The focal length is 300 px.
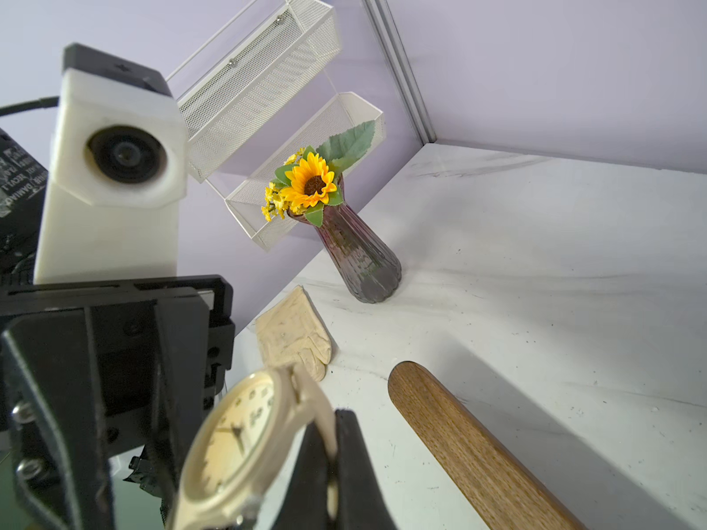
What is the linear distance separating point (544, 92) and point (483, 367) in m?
0.415

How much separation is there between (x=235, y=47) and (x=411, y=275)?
482 millimetres

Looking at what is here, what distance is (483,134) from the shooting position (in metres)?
0.653

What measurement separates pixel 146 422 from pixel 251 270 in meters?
0.595

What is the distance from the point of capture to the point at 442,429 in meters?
0.286

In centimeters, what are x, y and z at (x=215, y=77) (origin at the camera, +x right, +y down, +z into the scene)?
(-23.6, -29.9, 48.2)

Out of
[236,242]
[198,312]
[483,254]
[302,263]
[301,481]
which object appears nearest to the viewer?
[301,481]

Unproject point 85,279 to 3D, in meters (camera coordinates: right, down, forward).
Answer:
(-0.109, 0.006, 0.112)

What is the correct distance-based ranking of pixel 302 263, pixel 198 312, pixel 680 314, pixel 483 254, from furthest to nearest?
pixel 302 263
pixel 483 254
pixel 680 314
pixel 198 312

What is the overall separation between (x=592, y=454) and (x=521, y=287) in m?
0.184

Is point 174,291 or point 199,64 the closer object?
point 174,291

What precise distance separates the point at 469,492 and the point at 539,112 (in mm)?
540

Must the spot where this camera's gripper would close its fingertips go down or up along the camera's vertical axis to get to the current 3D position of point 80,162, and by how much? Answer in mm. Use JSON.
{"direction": "up", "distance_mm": 77}

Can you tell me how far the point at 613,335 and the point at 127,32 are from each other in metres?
0.759

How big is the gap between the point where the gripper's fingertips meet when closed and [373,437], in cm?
34.2

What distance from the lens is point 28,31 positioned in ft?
1.258

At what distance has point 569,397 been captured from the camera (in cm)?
32.6

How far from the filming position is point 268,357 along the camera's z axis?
571mm

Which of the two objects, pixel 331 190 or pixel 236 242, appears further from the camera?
pixel 236 242

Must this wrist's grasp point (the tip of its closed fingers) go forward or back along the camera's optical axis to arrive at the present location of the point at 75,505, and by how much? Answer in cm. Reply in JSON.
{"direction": "back", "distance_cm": 3.1}

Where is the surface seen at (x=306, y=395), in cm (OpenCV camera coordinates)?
(-1.2, 3.1, 7.5)

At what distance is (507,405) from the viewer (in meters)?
0.347

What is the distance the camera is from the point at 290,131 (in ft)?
2.004

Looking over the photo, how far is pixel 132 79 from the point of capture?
0.284ft

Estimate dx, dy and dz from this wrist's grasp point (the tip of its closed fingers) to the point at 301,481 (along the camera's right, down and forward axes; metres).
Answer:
(-0.004, -0.004, -0.030)

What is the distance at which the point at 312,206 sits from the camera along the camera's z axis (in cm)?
37.3

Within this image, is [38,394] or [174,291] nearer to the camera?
[38,394]
